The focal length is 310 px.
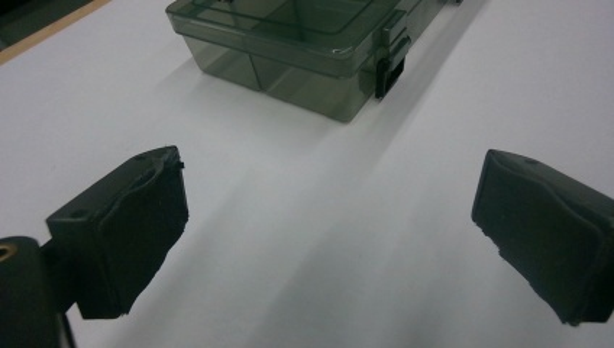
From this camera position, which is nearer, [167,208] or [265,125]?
[167,208]

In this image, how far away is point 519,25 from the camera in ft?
0.667

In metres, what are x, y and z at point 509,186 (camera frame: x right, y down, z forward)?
(0.051, 0.003, 0.079)

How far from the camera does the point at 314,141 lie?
16.9 centimetres

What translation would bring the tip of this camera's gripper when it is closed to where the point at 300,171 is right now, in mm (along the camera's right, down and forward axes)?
(-13, -7, 45)

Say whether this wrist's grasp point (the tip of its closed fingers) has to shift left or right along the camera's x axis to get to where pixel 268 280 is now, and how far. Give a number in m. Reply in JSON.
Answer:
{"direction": "left", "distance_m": 0.025}

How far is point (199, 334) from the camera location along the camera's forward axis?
0.384 ft

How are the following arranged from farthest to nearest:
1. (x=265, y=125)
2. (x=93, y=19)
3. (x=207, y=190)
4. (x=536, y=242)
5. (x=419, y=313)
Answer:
(x=93, y=19) > (x=265, y=125) > (x=207, y=190) > (x=419, y=313) > (x=536, y=242)

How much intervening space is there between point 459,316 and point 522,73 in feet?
0.473

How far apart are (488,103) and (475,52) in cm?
4.7

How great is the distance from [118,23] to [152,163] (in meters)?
0.303

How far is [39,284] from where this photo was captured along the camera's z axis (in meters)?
0.052

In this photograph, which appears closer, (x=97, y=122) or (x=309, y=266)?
(x=309, y=266)

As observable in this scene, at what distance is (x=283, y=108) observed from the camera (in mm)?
190

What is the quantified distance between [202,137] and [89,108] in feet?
0.346

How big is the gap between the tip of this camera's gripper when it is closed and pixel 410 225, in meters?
0.040

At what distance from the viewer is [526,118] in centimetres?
15.6

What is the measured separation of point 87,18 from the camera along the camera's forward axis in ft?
1.078

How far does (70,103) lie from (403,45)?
237mm

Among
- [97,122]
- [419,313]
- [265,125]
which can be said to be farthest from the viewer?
[97,122]

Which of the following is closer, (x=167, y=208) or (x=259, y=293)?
(x=167, y=208)

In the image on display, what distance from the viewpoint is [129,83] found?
0.235 m

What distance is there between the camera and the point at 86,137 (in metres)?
0.203

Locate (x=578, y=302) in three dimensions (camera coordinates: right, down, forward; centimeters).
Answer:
(5.3, 2.5, 6.0)

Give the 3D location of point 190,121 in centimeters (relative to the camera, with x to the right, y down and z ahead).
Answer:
(-7.2, -3.3, 19.7)

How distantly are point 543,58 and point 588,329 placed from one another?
149 millimetres

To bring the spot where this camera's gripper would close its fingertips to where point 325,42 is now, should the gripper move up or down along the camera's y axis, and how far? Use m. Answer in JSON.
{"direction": "up", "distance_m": 0.067}
